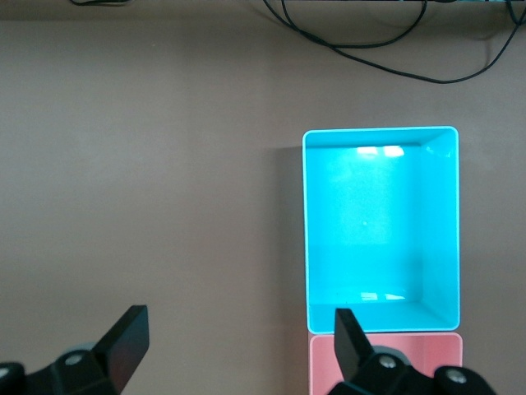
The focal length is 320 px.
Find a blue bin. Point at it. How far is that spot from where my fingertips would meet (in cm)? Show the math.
Where the fingertips would meet: pixel (244, 314), depth ≈ 16.4 cm
Blue bin: pixel (380, 187), depth ≈ 59.0 cm
Ahead = object depth - fingertip depth = 59.0 - 16.4 = 42.6 cm
Right of the fingertips ≈ 22.6 cm
Down from the fingertips ≈ -8.1 cm
Total distance = √(ahead² + right² + down²) = √(42.6² + 22.6² + (-8.1)²) = 48.9 cm
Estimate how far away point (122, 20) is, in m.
0.586
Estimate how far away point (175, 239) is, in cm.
59.8
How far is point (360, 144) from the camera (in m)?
0.571
